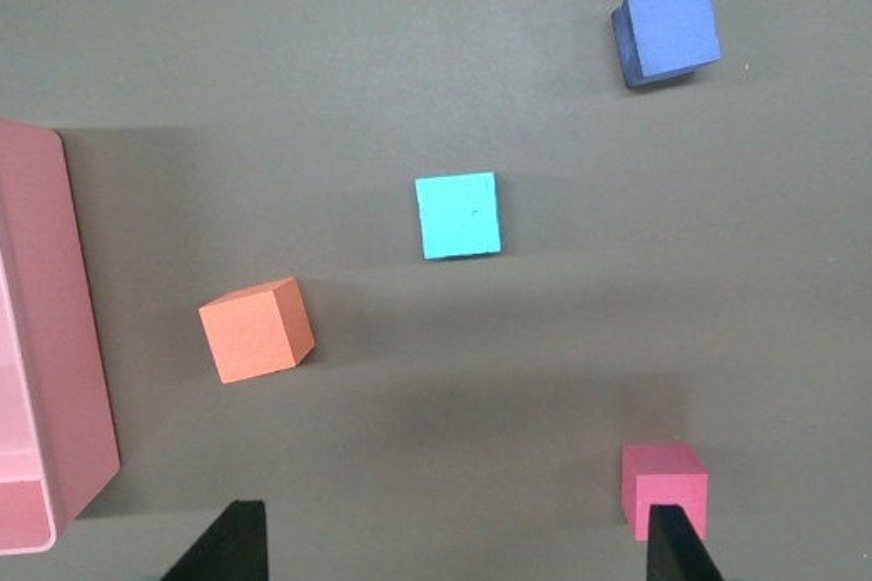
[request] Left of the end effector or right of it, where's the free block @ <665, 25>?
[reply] right
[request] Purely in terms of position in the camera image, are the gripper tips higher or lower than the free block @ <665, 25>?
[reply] lower
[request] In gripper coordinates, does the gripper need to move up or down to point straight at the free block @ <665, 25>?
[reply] up
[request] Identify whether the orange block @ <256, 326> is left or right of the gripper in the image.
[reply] left
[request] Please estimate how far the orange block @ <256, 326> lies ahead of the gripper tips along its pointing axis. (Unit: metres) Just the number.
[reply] 0.326
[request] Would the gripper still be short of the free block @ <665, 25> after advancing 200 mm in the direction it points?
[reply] yes
